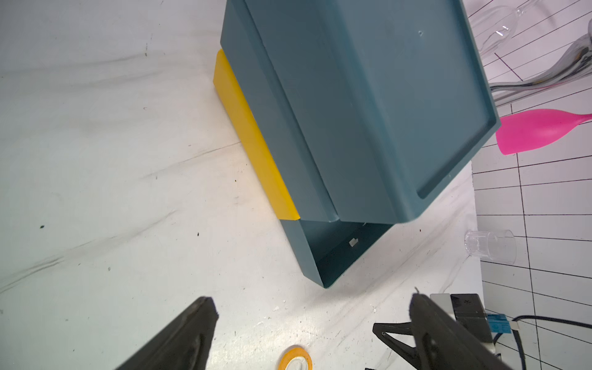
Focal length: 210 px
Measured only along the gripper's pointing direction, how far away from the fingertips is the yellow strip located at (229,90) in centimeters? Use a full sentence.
The approach-axis offset between the TCP and the yellow strip located at (229,90) is 21.2cm.
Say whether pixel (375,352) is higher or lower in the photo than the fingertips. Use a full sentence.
Pixel (375,352) is lower in the photo.
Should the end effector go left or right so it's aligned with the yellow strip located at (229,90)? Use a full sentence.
To center on the yellow strip located at (229,90), the arm must translate left.
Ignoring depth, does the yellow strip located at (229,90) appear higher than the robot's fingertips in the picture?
Yes.
